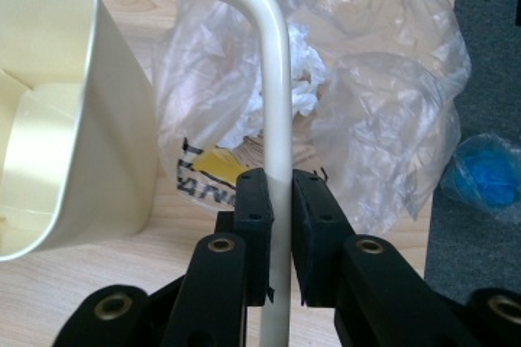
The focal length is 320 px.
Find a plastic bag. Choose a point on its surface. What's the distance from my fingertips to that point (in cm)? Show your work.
Where the fingertips would meet: pixel (274, 191), depth ≈ 11.2 cm
Plastic bag: pixel (500, 169), depth ≈ 74.7 cm
Ahead = object depth - fingertip depth = 74.7 - 11.2 = 63.5 cm
Right of the fingertips ≈ 59.0 cm
Down from the fingertips ≈ -1.5 cm
Distance = √(ahead² + right² + down²) = √(63.5² + 59.0² + (-1.5)²) = 86.7 cm
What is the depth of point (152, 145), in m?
0.270
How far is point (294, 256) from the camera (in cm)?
9.0
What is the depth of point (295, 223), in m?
0.090
